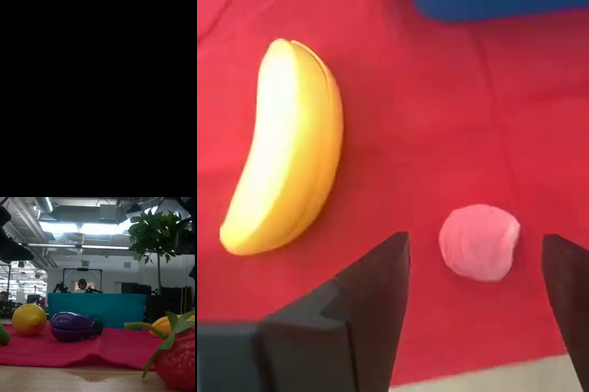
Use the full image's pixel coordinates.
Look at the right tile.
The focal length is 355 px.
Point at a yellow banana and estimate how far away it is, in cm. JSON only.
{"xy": [287, 142], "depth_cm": 13.3}
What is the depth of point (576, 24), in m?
0.159
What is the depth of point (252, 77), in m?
0.170
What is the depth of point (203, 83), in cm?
17.2
